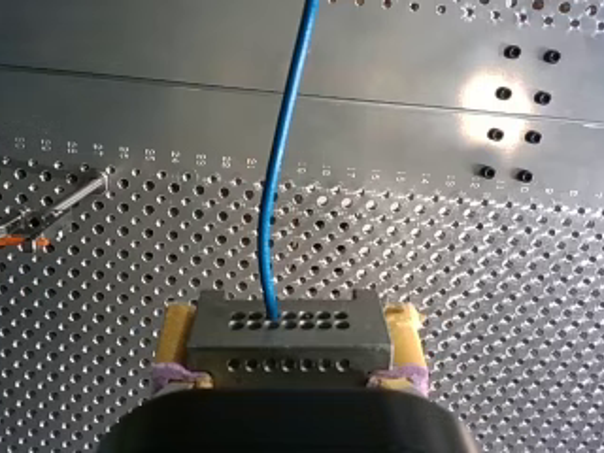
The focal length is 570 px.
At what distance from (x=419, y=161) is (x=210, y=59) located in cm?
17.9

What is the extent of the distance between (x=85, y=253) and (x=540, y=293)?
0.383 m

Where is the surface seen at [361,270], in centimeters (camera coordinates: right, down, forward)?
(5.0, 3.7, 48.0)

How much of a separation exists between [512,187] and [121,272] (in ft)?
1.072

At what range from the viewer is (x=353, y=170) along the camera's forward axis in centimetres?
45.3

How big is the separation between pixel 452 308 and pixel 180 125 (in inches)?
10.76

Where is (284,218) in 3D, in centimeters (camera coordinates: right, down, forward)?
(-1.5, -0.7, 46.2)

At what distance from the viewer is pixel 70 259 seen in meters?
0.463

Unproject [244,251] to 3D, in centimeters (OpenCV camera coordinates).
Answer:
(-4.8, 2.1, 46.9)

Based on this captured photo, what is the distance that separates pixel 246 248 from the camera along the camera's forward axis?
0.468 metres

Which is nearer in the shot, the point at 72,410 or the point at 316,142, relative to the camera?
the point at 316,142

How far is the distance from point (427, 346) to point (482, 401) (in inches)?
3.03

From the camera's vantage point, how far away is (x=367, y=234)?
469 millimetres

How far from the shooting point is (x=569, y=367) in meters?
0.512

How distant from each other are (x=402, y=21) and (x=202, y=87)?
156 millimetres

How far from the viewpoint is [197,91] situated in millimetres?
431

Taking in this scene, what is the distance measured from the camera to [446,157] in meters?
0.454

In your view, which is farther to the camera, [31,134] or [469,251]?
[469,251]

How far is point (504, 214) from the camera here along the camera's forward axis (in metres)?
0.470

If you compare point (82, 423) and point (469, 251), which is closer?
point (469, 251)

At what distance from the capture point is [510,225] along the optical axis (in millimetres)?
473
